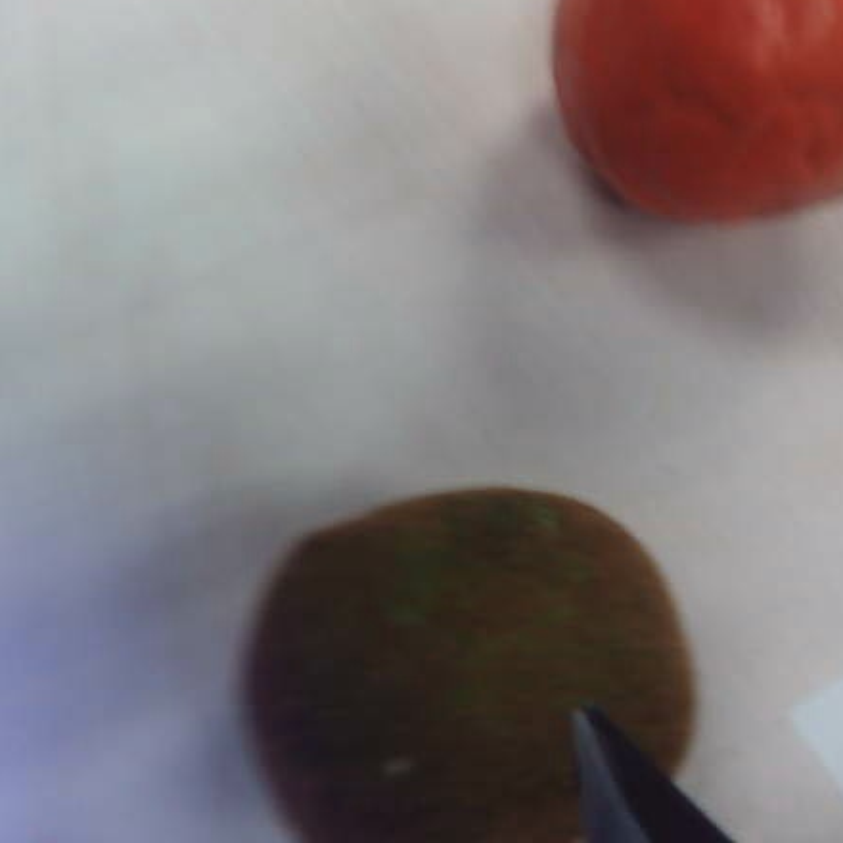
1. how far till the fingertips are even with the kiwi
1.0 inches
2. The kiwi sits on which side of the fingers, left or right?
Right
